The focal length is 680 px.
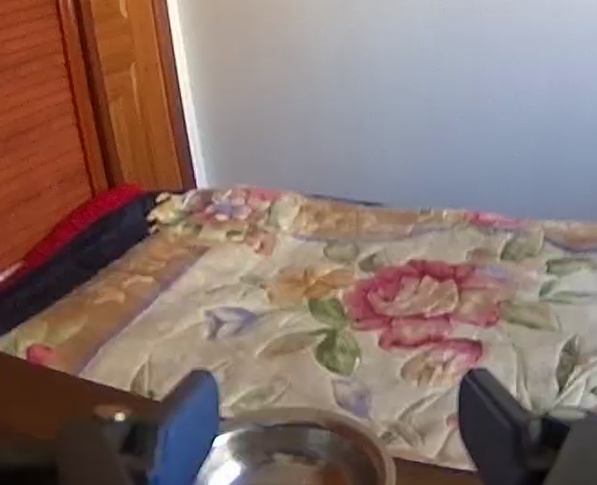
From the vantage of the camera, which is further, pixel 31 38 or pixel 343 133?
pixel 343 133

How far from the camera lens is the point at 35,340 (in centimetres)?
103.5

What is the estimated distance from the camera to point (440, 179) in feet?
6.898

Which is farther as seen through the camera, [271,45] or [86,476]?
[271,45]

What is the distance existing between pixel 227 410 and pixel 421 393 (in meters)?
0.261

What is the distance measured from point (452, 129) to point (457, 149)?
0.203ft

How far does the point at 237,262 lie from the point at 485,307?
46.7cm

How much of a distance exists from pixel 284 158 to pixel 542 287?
1393 mm

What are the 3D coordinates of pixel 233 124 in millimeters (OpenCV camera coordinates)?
(-229, -413, 2393)

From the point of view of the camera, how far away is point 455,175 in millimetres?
2075

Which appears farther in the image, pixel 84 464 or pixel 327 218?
pixel 327 218

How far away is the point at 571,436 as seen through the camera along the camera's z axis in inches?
3.51

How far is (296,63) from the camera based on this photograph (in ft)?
7.150

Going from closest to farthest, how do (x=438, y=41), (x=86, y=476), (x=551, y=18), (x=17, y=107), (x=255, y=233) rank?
(x=86, y=476), (x=17, y=107), (x=255, y=233), (x=551, y=18), (x=438, y=41)

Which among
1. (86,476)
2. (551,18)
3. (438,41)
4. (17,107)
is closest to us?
(86,476)

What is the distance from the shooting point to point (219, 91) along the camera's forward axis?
7.754 feet

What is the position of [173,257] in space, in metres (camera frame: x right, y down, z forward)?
(-0.235, 0.029, 1.284)

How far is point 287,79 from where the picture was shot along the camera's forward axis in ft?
7.298

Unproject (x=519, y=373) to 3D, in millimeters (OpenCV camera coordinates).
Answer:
(298, 180, 894)

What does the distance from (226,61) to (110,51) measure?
1.339 feet

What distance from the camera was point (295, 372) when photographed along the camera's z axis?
968 mm

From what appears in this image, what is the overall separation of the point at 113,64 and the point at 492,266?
1.468m

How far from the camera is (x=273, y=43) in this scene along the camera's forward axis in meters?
2.191
